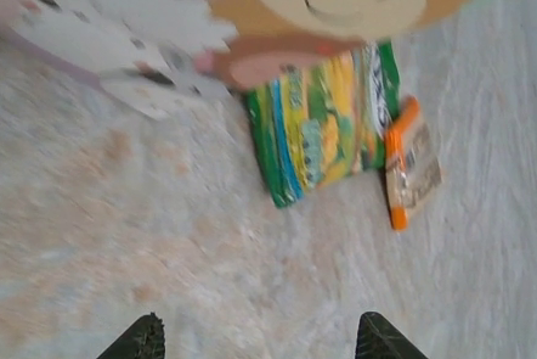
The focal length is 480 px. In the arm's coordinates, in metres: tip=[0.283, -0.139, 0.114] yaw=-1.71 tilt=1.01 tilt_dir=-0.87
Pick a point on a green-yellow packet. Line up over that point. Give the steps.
Green-yellow packet: at (322, 124)
Where the gripper would land: (36, 312)
Error right in the image ≈ 0.131 m
Error up in the image ≈ 0.091 m
Image right, in the arm's axes = (cos(yaw), sin(yaw)) = (cos(-1.71), sin(-1.71)) = (-0.139, -0.990)
Image up, in the arm's axes = (-sin(yaw), cos(yaw)) = (0.990, -0.139)
Move = error right × image right + error up × image up = 0.131 × (-0.139, -0.990) + 0.091 × (0.990, -0.139) = (0.072, -0.142) m
New position = tip + move = (0.283, -0.139) + (0.072, -0.142) = (0.355, -0.281) m
Length of the move = √(0.072² + (-0.142)²) = 0.159 m
Lined up before moving (within 0.02 m)? 0.159 ≥ 0.02, so no
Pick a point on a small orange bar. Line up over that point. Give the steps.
Small orange bar: at (411, 167)
Where the gripper would land: (36, 312)
Error right in the image ≈ 0.250 m
Error up in the image ≈ 0.089 m
Image right, in the arm's axes = (cos(yaw), sin(yaw)) = (cos(-1.71), sin(-1.71)) = (-0.139, -0.990)
Image up, in the arm's axes = (-sin(yaw), cos(yaw)) = (0.990, -0.139)
Move = error right × image right + error up × image up = 0.250 × (-0.139, -0.990) + 0.089 × (0.990, -0.139) = (0.053, -0.260) m
New position = tip + move = (0.283, -0.139) + (0.053, -0.260) = (0.336, -0.399) m
Length of the move = √(0.053² + (-0.260)²) = 0.265 m
Lined up before moving (within 0.02 m)? 0.265 ≥ 0.02, so no
